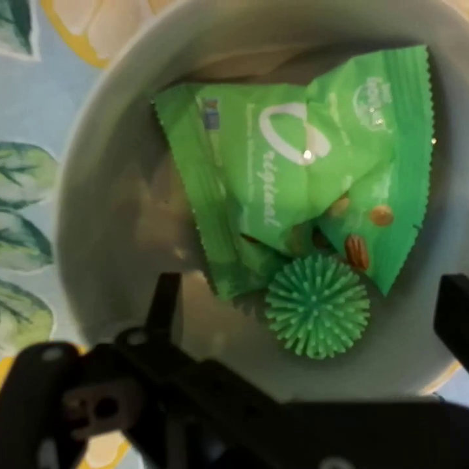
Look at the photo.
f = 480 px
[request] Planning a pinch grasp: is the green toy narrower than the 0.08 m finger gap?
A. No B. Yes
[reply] B
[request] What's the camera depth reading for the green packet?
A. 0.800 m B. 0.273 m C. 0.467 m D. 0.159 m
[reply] D
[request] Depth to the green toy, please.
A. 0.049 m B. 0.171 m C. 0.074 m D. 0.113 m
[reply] B
